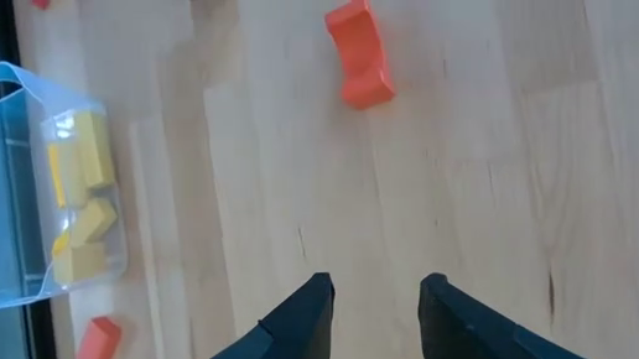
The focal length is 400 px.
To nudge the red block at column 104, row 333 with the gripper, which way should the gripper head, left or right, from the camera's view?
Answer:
left
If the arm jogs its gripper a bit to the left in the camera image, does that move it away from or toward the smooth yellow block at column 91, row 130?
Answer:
toward
